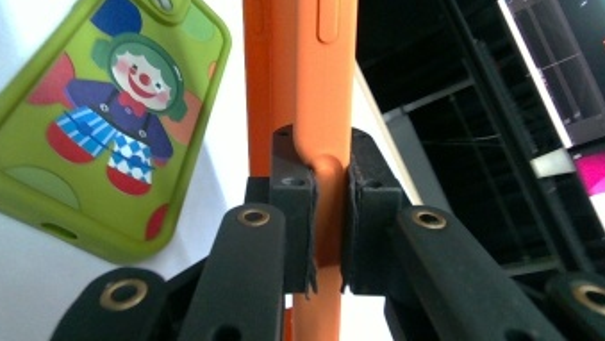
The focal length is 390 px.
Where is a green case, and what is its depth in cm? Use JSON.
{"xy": [75, 152], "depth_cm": 13.5}
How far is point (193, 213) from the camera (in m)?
0.181
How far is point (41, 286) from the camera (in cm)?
12.1
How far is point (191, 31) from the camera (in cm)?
21.3
